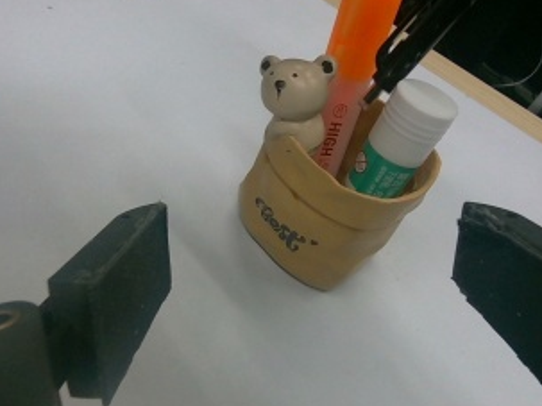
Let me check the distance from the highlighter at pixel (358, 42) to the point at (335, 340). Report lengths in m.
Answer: Roughly 0.137 meters.
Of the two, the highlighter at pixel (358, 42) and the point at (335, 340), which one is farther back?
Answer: The point at (335, 340).
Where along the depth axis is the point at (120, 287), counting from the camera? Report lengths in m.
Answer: Roughly 0.073 meters.
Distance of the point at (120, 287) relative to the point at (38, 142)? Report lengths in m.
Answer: Roughly 0.201 meters.
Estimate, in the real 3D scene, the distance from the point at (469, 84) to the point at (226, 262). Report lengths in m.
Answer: Roughly 0.385 meters.
